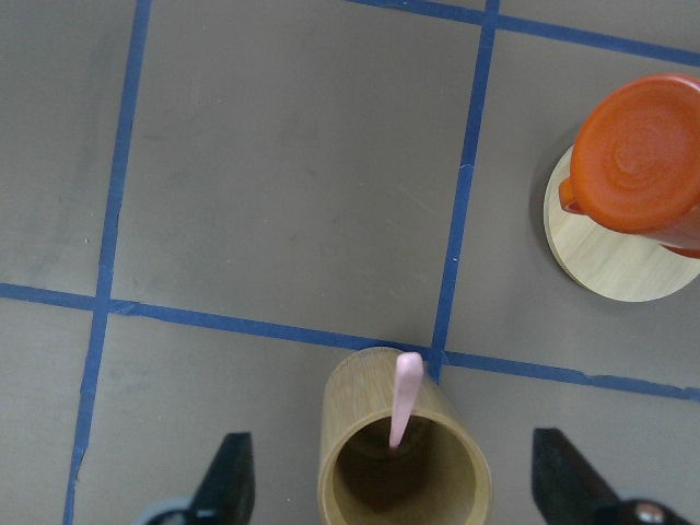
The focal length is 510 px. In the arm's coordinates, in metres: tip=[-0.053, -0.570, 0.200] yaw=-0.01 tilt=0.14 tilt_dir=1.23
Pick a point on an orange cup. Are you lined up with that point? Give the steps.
Orange cup: pixel (632, 179)
Spot straight below the gripper: (361, 359)
Offset right in the picture ≈ 0.107 m
Offset up in the picture ≈ 0.090 m
Picture right, in the arm's axes = (cos(yaw), sin(yaw)) = (cos(-0.01), sin(-0.01)) = (1.000, -0.010)
Picture up, in the arm's axes = (-sin(yaw), cos(yaw)) = (0.010, 1.000)
Move = offset right × picture right + offset up × picture up = 0.107 × (1.000, -0.010) + 0.090 × (0.010, 1.000) = (0.108, 0.089) m
Target = tip + move = (-0.053, -0.570) + (0.108, 0.089) = (0.055, -0.481) m
Length of the move = √(0.108² + 0.089²) = 0.140 m
Lined up (within 0.02 m)? 0.140 ≥ 0.02, so no
